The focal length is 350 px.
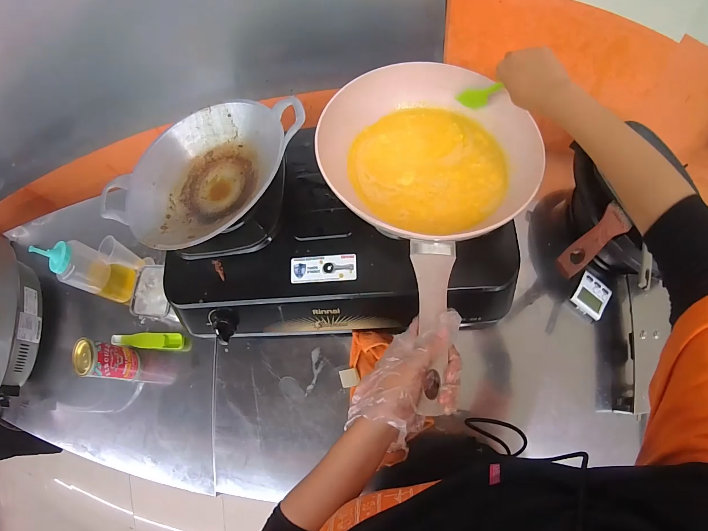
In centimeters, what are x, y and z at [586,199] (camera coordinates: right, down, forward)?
(38.1, -12.1, 48.4)

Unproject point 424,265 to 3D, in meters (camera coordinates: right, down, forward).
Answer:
(0.078, -0.001, 0.388)

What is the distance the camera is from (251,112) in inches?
20.89

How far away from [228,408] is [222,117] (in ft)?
1.702

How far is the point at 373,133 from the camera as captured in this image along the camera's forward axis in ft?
1.710

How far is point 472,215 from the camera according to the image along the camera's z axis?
1.514 ft

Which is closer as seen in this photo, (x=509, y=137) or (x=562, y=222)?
(x=509, y=137)

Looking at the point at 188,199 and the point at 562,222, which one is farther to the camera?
the point at 562,222

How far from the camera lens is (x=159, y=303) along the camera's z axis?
61.2 cm

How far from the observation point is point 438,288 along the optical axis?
1.223ft

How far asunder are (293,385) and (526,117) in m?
0.563

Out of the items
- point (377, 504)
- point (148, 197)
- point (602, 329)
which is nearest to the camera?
point (377, 504)

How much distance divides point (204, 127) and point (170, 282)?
0.283m

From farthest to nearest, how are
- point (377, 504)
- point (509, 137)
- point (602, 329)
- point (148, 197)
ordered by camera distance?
point (602, 329), point (148, 197), point (509, 137), point (377, 504)

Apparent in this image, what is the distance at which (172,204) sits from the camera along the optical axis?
545 mm

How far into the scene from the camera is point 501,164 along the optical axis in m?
0.480

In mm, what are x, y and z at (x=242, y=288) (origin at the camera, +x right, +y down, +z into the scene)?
(-173, 33, 528)

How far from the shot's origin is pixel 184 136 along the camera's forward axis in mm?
553

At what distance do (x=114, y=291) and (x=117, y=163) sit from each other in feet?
1.566

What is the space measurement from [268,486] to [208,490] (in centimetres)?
13.8

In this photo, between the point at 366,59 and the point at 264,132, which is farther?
the point at 366,59

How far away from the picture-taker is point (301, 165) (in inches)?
23.13

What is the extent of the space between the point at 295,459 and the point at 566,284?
58.9cm
